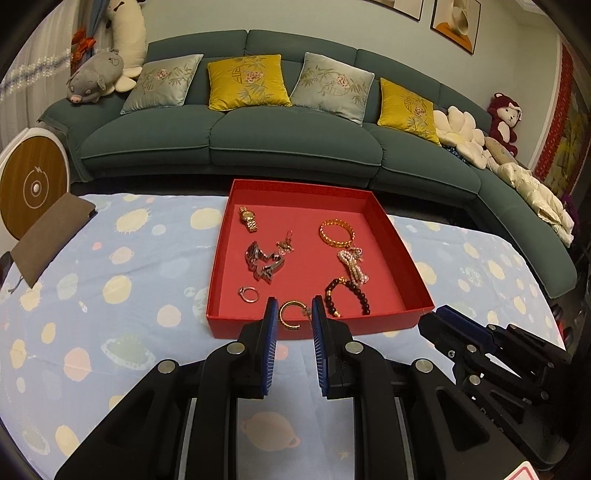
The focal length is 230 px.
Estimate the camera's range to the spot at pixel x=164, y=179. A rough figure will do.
Roughly 110 centimetres from the viewpoint.
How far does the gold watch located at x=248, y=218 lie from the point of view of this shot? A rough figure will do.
33 centimetres from the camera.
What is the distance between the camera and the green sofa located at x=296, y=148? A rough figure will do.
The depth is 81 centimetres.
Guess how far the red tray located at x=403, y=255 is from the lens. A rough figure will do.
I'd say 29 centimetres.
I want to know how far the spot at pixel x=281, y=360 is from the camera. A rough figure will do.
Looks like 21 centimetres.
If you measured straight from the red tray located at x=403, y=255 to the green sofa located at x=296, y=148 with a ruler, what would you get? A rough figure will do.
Around 66 centimetres, point to point.
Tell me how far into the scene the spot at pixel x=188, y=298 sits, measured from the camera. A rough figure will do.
Around 24 centimetres.
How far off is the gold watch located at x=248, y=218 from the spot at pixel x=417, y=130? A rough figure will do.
Straight line: 123 centimetres.
